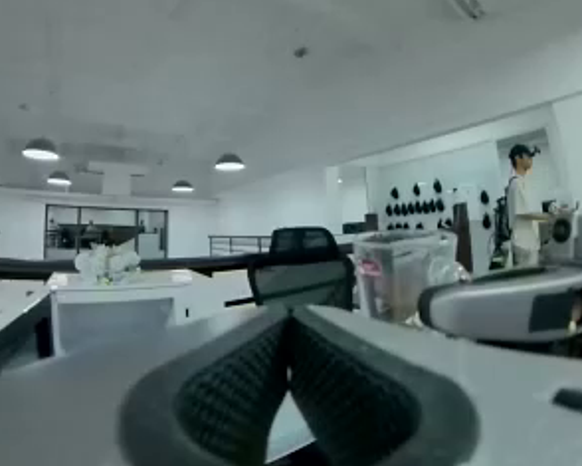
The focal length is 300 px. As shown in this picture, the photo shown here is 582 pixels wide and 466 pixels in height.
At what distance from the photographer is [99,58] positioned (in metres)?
3.13

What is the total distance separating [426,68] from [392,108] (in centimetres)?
69.8

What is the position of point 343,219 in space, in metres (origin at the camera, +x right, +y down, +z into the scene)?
(0.973, -0.241, 5.532)

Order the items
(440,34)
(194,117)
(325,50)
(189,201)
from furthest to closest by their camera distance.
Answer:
(189,201), (194,117), (325,50), (440,34)

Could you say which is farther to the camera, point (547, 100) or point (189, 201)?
point (189, 201)

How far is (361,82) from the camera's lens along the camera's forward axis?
12.775 feet

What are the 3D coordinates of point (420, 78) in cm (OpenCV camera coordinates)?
(170.9, -193.6, 330.8)

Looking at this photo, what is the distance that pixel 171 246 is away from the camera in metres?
6.48

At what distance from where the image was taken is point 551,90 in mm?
2320

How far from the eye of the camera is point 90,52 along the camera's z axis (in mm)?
2969

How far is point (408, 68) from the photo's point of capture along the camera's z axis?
337.4cm

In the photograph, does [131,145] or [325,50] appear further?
[131,145]

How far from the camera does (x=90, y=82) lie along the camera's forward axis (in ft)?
11.78

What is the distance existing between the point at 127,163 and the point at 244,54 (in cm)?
403.0

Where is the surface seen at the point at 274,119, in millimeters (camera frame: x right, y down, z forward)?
(-322, -2094, 5271)

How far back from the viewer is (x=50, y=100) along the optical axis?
3.83 meters

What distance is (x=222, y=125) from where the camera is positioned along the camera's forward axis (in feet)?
18.58

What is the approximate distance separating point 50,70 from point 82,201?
3.48m

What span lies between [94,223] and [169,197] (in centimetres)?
183.8

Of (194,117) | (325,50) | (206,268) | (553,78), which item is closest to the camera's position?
(206,268)

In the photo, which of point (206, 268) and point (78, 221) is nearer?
point (206, 268)

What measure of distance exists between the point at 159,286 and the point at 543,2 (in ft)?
13.95

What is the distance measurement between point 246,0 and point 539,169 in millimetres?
4946
